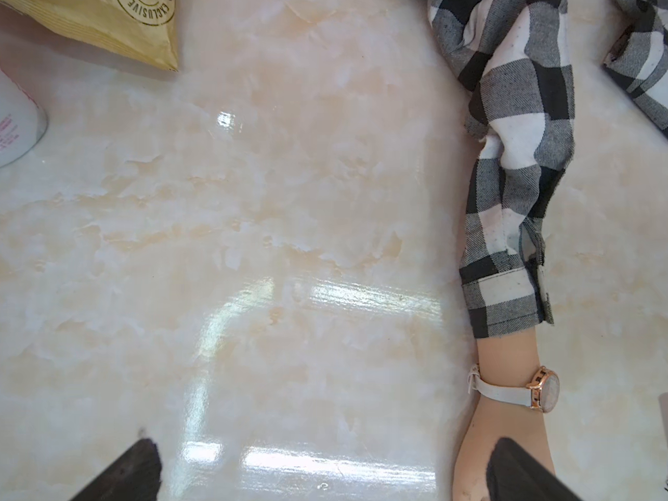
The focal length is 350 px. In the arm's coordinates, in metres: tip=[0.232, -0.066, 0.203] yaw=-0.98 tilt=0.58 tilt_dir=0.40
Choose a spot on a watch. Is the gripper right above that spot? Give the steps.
Watch: at (536, 396)
Where the gripper would land: (301, 349)
Error right in the image ≈ 0.167 m
Error up in the image ≈ -0.027 m
Image right, in the arm's axes = (cos(yaw), sin(yaw)) = (cos(-0.98), sin(-0.98)) = (0.557, -0.830)
Image up, in the arm's axes = (-sin(yaw), cos(yaw)) = (0.830, 0.557)
Move = error right · image right + error up · image up = 0.167 · (0.557, -0.830) + (-0.027) · (0.830, 0.557) = (0.071, -0.154) m
Goal = tip + move = (0.232, -0.066) + (0.071, -0.154) = (0.303, -0.220) m
Distance to move = √(0.071² + (-0.154)²) = 0.170 m
Lined up (within 0.02 m)? 0.170 ≥ 0.02, so no
